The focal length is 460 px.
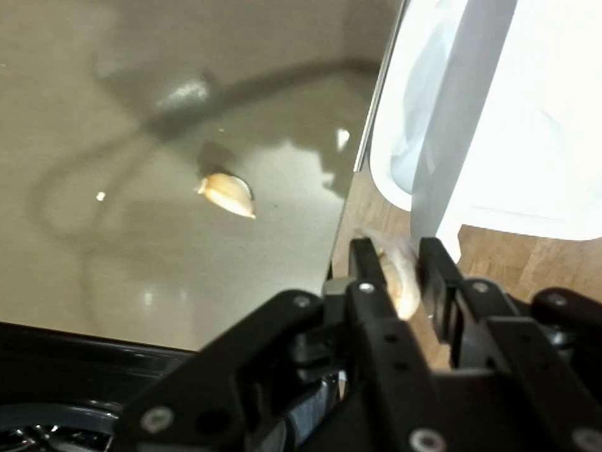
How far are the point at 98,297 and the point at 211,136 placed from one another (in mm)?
121

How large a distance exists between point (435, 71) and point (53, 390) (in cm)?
29.9

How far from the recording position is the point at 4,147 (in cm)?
23.3

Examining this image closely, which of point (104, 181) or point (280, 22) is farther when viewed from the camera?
point (104, 181)

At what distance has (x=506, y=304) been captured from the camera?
119mm

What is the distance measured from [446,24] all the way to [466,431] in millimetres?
183

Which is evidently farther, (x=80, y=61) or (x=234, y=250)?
(x=234, y=250)

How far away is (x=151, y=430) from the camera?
80 millimetres

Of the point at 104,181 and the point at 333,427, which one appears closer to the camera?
the point at 333,427

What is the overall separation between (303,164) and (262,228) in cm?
4.3

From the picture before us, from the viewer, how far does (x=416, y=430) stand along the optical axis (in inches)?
2.77

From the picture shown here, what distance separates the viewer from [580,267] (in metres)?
1.407

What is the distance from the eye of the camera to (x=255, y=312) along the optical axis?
116 millimetres

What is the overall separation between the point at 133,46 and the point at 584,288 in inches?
62.73

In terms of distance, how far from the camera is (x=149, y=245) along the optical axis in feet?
0.838

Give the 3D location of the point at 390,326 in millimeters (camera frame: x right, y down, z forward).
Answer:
(20, 23, 102)

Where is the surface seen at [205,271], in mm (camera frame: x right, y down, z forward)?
(-54, 26, 263)

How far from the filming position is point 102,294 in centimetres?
27.0

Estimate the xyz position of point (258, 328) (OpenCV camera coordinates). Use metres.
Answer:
(-0.010, 0.024, 0.109)

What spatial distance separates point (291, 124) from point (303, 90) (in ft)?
0.057

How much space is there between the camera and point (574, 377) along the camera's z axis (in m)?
0.085

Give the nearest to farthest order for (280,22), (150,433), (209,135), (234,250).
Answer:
(150,433), (280,22), (209,135), (234,250)

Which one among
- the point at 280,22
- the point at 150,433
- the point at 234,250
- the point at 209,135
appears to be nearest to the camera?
the point at 150,433
